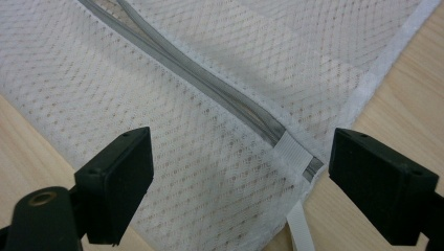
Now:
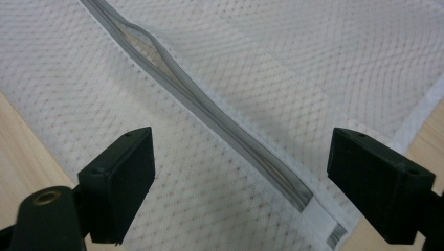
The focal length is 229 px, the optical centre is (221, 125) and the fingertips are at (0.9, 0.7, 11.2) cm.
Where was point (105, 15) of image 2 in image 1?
out of view
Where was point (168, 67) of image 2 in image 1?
[134, 22]
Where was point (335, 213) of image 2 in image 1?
[310, 146]
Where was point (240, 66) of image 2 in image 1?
[206, 14]
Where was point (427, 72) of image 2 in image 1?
[404, 4]
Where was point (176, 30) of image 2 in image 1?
out of view
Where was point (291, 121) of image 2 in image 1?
[261, 63]
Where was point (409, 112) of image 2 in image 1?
[385, 43]
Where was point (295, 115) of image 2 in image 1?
[265, 57]
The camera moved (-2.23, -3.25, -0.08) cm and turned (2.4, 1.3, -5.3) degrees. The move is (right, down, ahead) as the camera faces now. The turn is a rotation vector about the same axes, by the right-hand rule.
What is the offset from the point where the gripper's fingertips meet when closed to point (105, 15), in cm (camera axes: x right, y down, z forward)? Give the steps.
Match in image 1: out of view, so can't triangulate
Depth by eye ~ 18.6 cm
Right of the camera ~ -9.6 cm
Down from the camera ~ -9.1 cm
From the fingertips = (right, down, depth) - fingertips = (-9.6, -9.1, 18.6) - (0.9, 0.7, 11.2) = (-10.5, -9.8, 7.4) cm
Would closing now pinch that exact spot? no
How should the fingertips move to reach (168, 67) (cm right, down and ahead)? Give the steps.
Match in image 1: (134, 22)
Lens distortion: small
With the camera's turn undone = (134, 22) rotated by (-2.4, -1.3, 5.3) degrees = (139, 25)
Parallax in y = 25 - 67 = -42 px
Pixels from centre = 25 - 125 = -100 px
Depth = (focal length * move down - pixels from centre * move ahead) / parallax = (229 * (-3.25) - (-100) * (-0.08)) / (-42) = (-744.25 - 8) / (-42) = -752.25 / (-42) = 17.9 cm
Right of the camera = (x - centre x) * depth / focal length = (168 - 221) * 17.9 / 229 = -4.1 cm
Down from the camera = (y - centre y) * depth / focal length = (67 - 125) * 17.9 / 229 = -4.5 cm
From the fingertips = (right, down, depth) - fingertips = (-4.1, -4.5, 17.9) - (0.9, 0.7, 11.2) = (-5.0, -5.2, 6.7) cm
Would closing now pinch that exact spot? no
